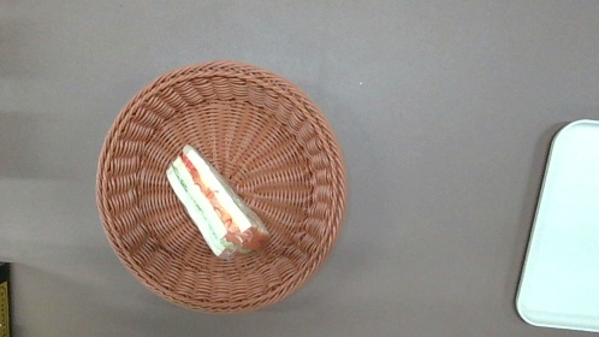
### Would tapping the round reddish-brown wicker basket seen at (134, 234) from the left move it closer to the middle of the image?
yes

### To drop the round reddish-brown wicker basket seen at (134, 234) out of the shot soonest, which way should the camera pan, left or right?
right

